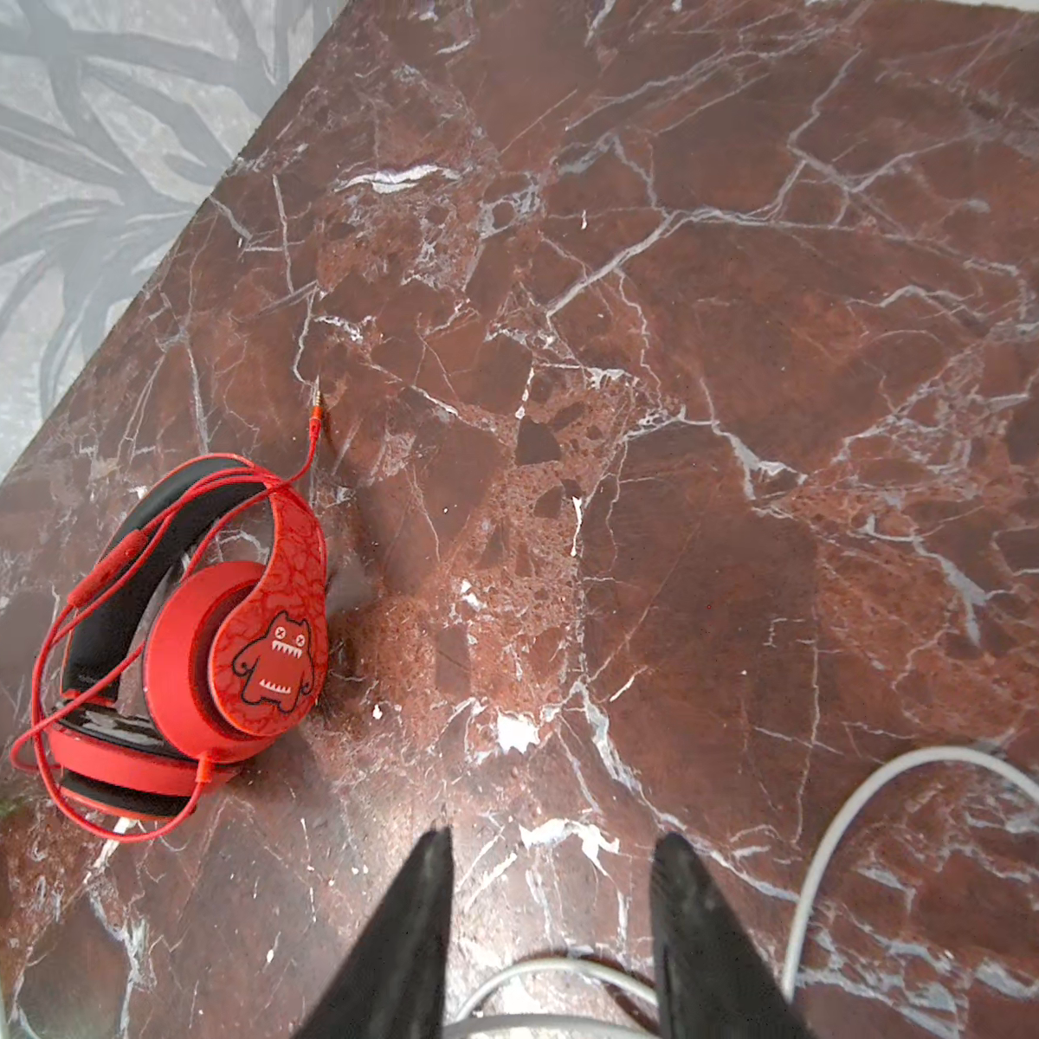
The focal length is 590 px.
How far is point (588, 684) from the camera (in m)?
0.25
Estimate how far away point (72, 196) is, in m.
0.53
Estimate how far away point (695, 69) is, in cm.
32.6
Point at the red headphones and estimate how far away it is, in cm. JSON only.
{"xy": [233, 651], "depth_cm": 25.1}
